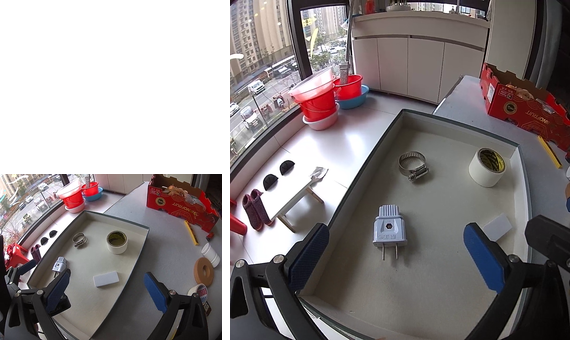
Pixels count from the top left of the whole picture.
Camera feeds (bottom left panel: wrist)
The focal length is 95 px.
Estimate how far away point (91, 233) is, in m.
0.261
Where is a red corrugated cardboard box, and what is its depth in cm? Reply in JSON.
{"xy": [180, 204], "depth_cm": 21.1}
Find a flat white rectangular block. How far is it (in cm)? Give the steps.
Location: (106, 279)
Opposite edges: (94, 282), (118, 276)
Apparent size = sqrt((118 - 94)^2 + (282 - 276)^2) = 25 px
Actual size ≈ 4.9 cm
Distance from the camera = focal length * actual size / apparent size = 95 * 4.9 / 25 = 18.6 cm
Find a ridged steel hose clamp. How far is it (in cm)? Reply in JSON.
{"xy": [79, 239], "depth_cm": 25.2}
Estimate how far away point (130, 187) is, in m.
1.094
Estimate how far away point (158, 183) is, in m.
0.355
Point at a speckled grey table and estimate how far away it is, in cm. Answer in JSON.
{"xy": [163, 239], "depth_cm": 22.0}
